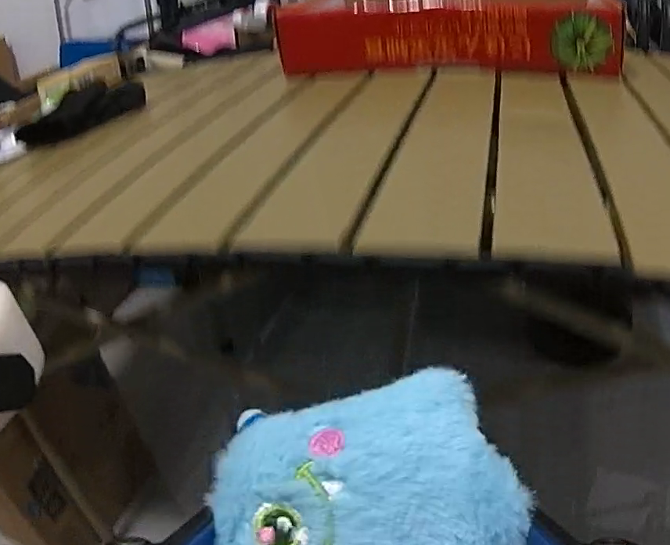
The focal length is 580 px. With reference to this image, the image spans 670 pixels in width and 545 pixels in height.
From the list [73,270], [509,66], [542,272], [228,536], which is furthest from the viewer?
[509,66]

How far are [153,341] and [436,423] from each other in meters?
0.35

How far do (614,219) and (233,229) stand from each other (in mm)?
184

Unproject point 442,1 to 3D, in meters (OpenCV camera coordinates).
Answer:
(0.093, -0.254, 0.492)

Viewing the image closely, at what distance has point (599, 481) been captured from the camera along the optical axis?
0.68m

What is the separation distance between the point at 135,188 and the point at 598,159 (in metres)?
0.29

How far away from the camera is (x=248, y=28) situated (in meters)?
0.83

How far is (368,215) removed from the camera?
0.28 metres

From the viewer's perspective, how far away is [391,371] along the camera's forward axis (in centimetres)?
92.4

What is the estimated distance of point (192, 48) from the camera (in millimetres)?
913

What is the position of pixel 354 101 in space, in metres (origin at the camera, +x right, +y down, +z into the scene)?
(0.015, -0.141, 0.464)

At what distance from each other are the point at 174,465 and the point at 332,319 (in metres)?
0.40

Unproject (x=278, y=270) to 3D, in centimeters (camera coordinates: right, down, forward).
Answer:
(-2.5, -0.1, 26.1)

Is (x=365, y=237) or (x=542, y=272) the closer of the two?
(x=542, y=272)

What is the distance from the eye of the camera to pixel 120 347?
43.40 inches

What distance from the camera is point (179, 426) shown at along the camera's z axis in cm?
88.7

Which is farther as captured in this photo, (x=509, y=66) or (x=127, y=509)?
(x=127, y=509)

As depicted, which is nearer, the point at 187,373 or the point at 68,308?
the point at 68,308

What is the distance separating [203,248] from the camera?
27.4cm

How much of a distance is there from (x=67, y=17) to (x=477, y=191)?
154.3 centimetres

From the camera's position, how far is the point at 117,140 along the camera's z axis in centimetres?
49.5

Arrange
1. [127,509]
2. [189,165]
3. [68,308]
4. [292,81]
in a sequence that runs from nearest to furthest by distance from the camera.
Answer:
1. [189,165]
2. [68,308]
3. [292,81]
4. [127,509]

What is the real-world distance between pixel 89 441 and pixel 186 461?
0.18 metres
